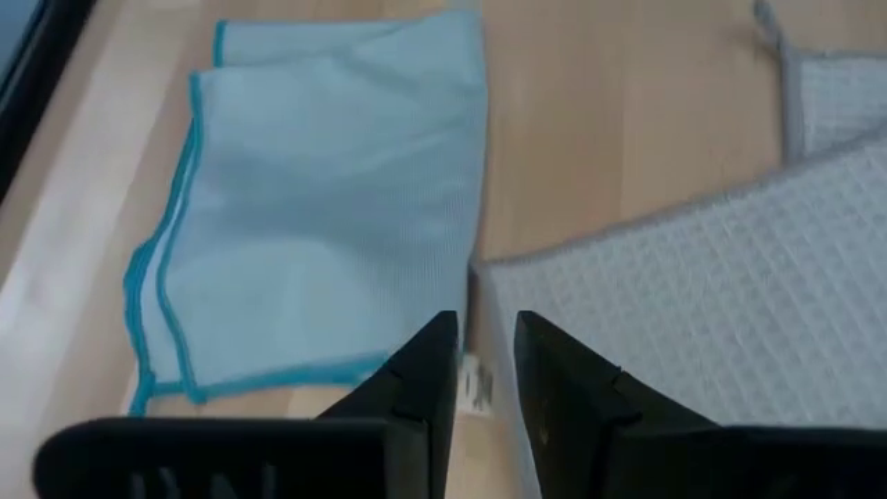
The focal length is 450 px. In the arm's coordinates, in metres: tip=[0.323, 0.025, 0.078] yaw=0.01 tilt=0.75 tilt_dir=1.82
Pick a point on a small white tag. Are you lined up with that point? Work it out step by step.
Small white tag: at (477, 388)
Where the gripper would land if lowered straight down: (516, 371)
Offset right in the picture ≈ -0.016 m
Offset up in the picture ≈ -0.007 m
Picture right, in the arm's axes = (cos(yaw), sin(yaw)) = (cos(0.01), sin(0.01)) = (1.000, 0.010)
Picture up, in the arm's axes = (-sin(yaw), cos(yaw)) = (-0.010, 1.000)
Move = offset right · picture right + offset up · picture up = -0.016 · (1.000, 0.010) + (-0.007) · (-0.010, 1.000) = (-0.016, -0.007) m
Goal = tip + move = (0.323, 0.025) + (-0.016, -0.007) = (0.307, 0.018) m
Distance to move = √((-0.016)² + (-0.007)²) = 0.017 m
Lined up (within 0.02 m)? 0.017 < 0.02, so yes
